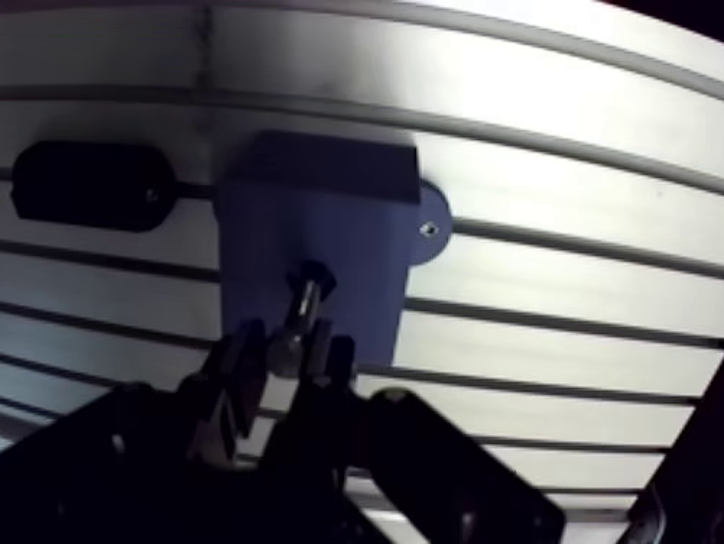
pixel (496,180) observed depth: 26.1 cm.
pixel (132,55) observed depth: 24.1 cm.
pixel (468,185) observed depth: 26.3 cm.
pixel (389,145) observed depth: 25.3 cm.
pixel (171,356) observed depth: 33.3 cm.
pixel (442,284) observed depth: 29.2 cm.
